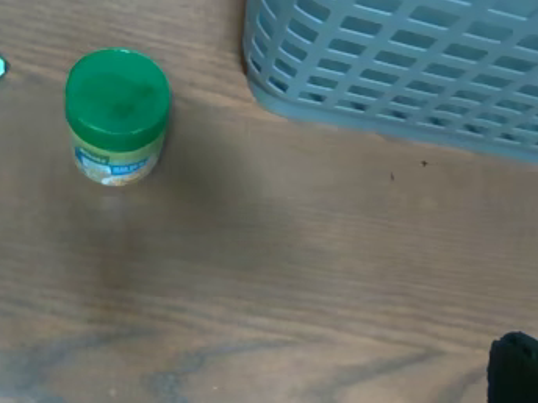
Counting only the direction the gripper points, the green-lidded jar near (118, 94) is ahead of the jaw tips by 24.0 cm.
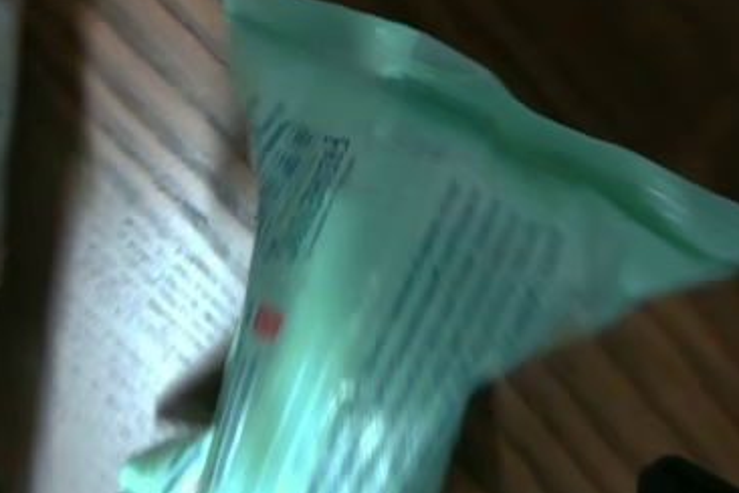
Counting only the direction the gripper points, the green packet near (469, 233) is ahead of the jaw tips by 1.5 cm.
